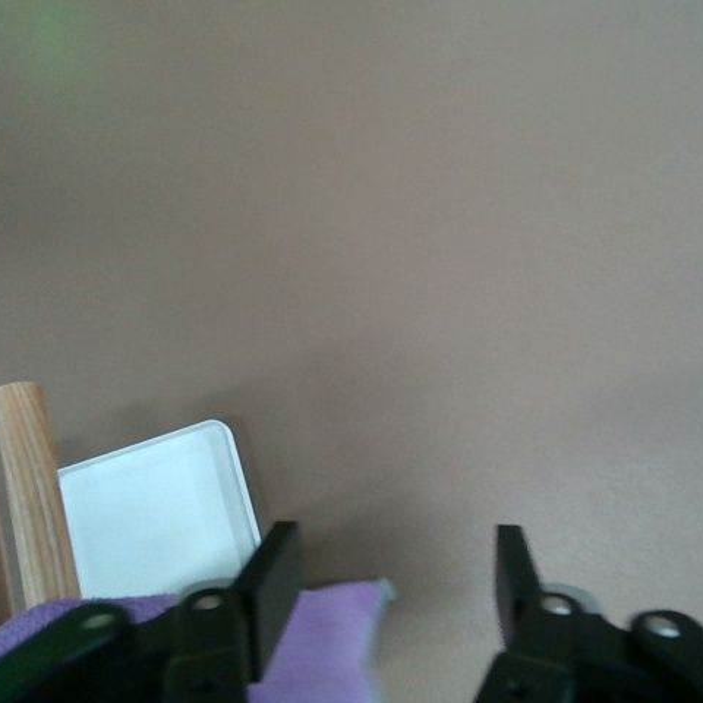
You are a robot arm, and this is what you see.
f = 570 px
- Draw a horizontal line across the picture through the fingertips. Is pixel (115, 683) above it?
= no
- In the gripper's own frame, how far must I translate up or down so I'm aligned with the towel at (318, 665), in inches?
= 2.6 down
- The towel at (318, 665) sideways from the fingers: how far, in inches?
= 1.4 to the left
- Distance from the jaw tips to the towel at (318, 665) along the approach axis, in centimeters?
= 5.6
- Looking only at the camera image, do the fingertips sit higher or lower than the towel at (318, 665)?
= higher
